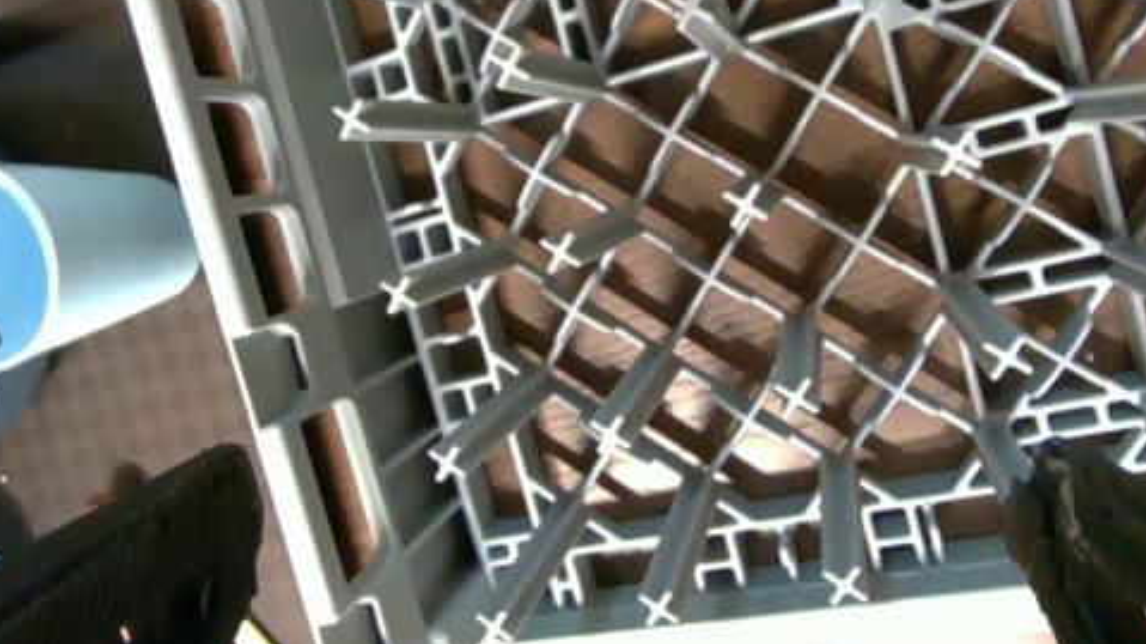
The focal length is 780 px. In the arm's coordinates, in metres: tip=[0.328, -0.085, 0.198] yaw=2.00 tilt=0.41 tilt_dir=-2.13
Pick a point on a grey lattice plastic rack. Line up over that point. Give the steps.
Grey lattice plastic rack: at (434, 391)
Spot straight below the gripper: (756, 271)
Offset right in the image: about -0.129 m
Offset up in the image: about -0.054 m
Image right, in the arm's axes = (cos(yaw), sin(yaw)) = (cos(2.00), sin(2.00)) = (-0.416, 0.909)
Image up, in the arm's axes = (-sin(yaw), cos(yaw)) = (-0.909, -0.416)
Move = offset right * image right + offset up * image up = -0.129 * (-0.416, 0.909) + (-0.054) * (-0.909, -0.416) = (0.103, -0.095) m
New position = tip + move = (0.328, -0.085) + (0.103, -0.095) = (0.431, -0.180) m
Length of the move = sqrt(0.103^2 + (-0.095)^2) = 0.140 m
Already lined up (within 0.02 m)? 0.140 >= 0.02, so no
